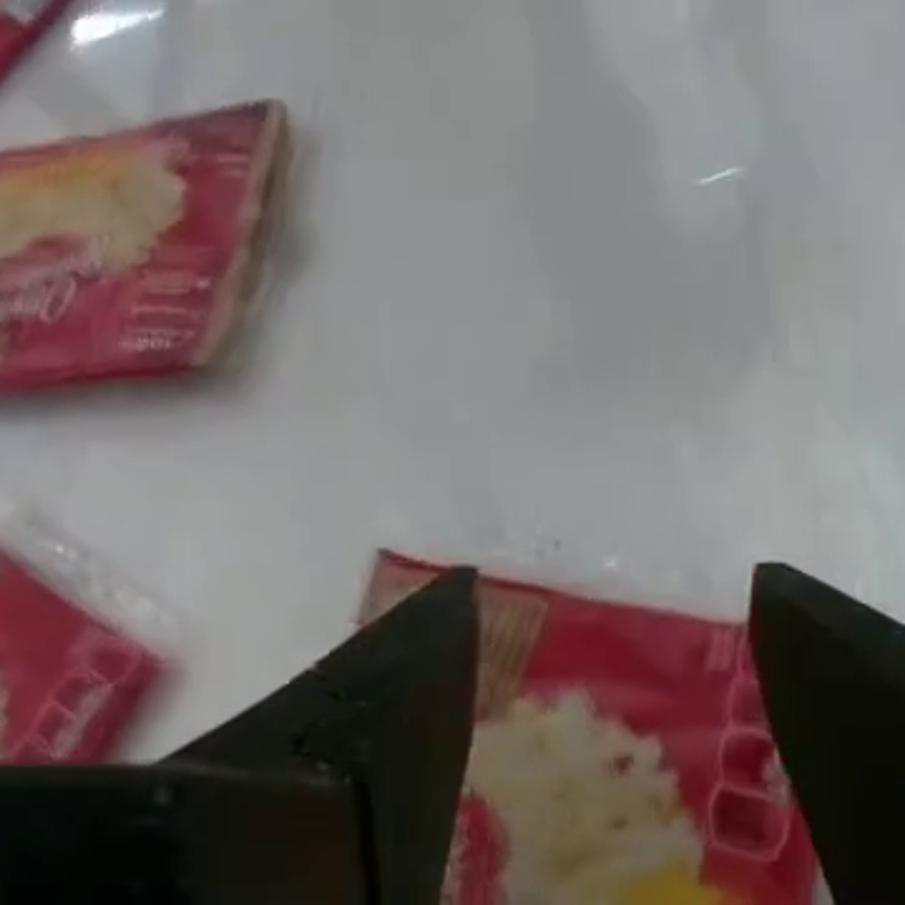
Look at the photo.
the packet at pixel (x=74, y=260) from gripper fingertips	23.5 centimeters
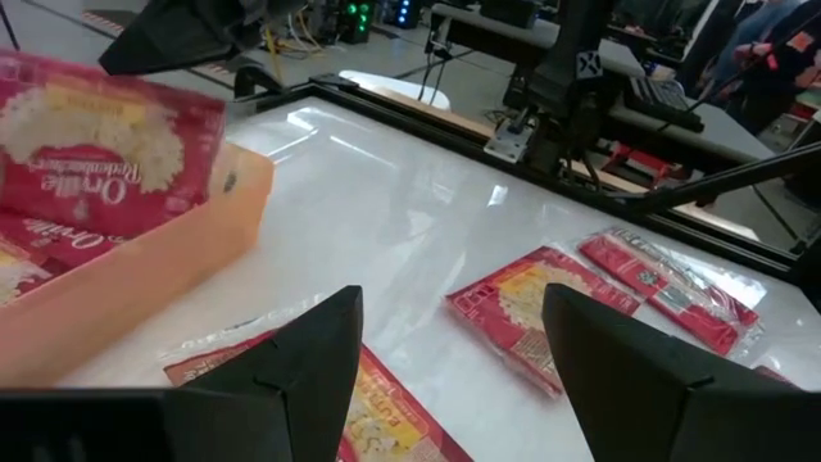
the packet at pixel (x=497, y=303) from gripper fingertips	23.0 centimeters
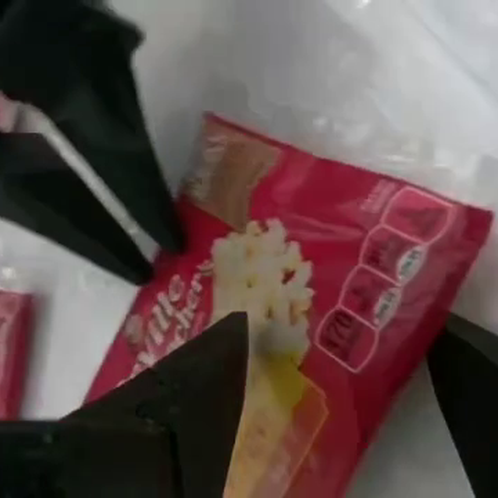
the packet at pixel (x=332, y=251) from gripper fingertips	1.9 centimeters
